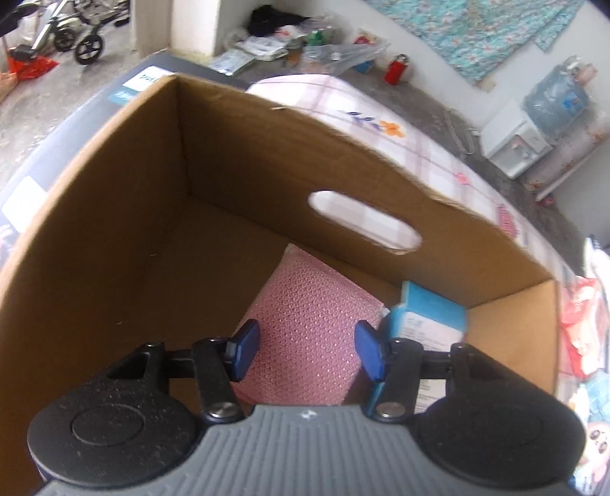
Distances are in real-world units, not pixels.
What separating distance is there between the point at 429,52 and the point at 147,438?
1.788 metres

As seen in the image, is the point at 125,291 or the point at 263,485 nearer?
the point at 263,485

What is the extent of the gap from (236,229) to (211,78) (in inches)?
11.62

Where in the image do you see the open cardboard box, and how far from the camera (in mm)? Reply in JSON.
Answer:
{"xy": [95, 244], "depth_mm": 111}

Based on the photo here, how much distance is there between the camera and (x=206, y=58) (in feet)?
3.113

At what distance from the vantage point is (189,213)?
0.214 metres

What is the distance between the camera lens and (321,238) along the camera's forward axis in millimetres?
215

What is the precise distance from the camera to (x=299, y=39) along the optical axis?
1078mm

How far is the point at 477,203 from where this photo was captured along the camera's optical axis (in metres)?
0.331

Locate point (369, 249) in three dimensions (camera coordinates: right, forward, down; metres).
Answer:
(0.045, 0.206, -0.011)

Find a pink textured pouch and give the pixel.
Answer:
[305, 324]

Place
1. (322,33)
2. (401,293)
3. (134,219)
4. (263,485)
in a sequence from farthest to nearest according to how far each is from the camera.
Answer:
(322,33) > (401,293) > (134,219) > (263,485)

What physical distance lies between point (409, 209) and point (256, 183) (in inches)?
3.86

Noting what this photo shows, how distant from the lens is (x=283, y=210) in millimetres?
199

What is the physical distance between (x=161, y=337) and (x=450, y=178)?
367 millimetres

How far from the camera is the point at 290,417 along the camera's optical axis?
2.29 inches

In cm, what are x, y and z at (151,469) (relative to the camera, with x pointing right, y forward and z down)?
(-3.0, 3.8, 3.9)

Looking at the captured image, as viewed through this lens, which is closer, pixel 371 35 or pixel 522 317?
pixel 522 317

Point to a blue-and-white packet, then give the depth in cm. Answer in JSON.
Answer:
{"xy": [426, 312], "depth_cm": 21.4}

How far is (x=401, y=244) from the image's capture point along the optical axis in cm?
24.8
